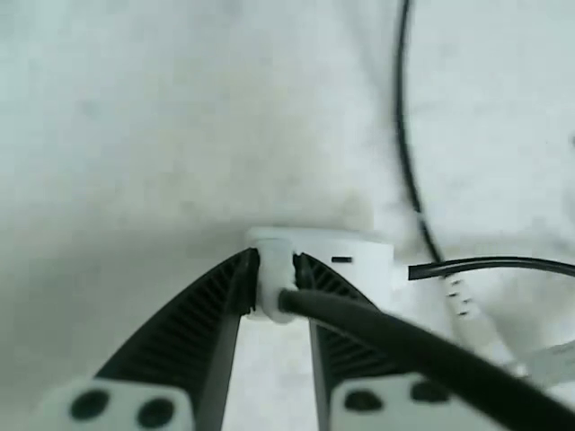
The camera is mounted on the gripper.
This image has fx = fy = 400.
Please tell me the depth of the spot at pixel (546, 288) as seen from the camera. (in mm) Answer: 156
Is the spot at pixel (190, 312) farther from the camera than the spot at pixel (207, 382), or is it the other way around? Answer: spot at pixel (190, 312)
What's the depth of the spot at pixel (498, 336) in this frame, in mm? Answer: 150
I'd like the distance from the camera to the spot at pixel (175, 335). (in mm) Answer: 96
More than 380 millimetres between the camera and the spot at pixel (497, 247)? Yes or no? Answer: No
